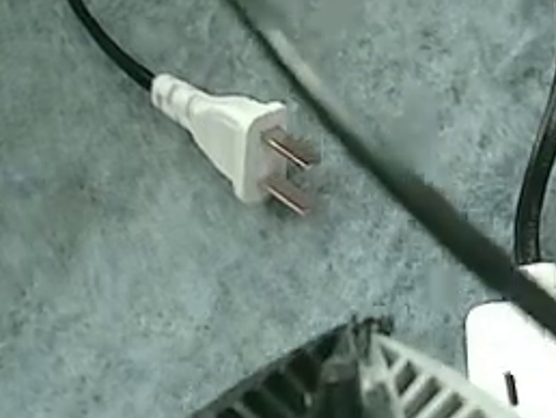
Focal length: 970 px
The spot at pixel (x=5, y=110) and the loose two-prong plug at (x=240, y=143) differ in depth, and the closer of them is the loose two-prong plug at (x=240, y=143).
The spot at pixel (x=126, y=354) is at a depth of 9.7 inches.
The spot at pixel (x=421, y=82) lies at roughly 9.1 inches from the camera.
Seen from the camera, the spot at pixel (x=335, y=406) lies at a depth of 4.5 inches.
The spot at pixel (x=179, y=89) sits 9.6 inches from the camera.
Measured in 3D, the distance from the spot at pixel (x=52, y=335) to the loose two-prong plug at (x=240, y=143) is 2.9 inches.
